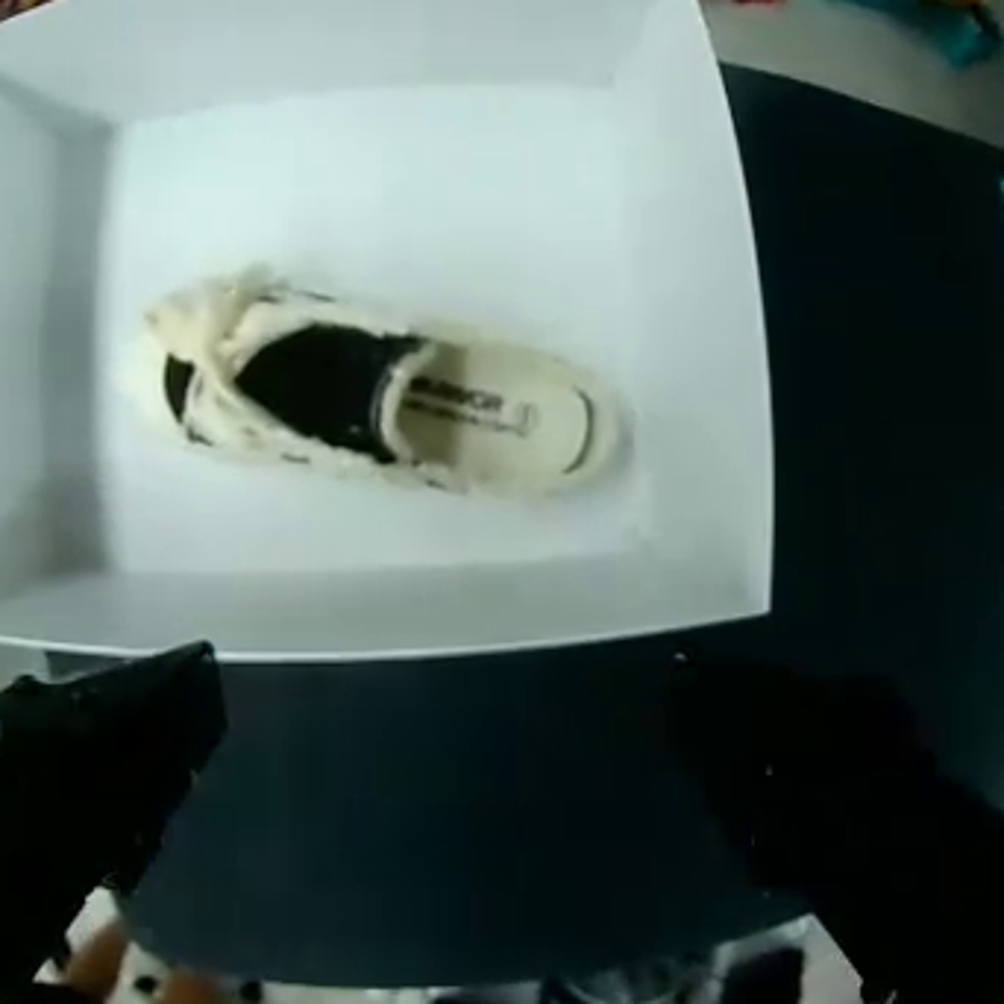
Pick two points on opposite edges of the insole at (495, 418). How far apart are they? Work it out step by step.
Real span ≈ 6.5 cm
Edges: (489, 477), (503, 351)
Apparent span = √((503 - 489)² + (477 - 351)²) = 127 px
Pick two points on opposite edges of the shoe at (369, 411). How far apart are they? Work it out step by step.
Real span ≈ 7.0 cm
Edges: (352, 474), (396, 321)
Apparent span = √((396 - 352)² + (474 - 321)²) = 159 px
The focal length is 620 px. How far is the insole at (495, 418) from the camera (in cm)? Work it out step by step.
Distance from the camera = focal length · real span / apparent span = 620 · 6.5 / 127 = 31.7 cm
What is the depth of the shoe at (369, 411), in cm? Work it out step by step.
Distance from the camera = focal length · real span / apparent span = 620 · 7.0 / 159 = 27.3 cm
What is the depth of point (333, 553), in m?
0.343
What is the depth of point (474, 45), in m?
0.298
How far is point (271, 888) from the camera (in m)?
0.346
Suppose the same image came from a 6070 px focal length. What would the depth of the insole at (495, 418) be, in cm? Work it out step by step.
Distance from the camera = focal length · real span / apparent span = 6070 · 6.5 / 127 = 310.7 cm
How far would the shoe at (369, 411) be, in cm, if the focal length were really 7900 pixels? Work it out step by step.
Distance from the camera = focal length · real span / apparent span = 7900 · 7.0 / 159 = 347.8 cm
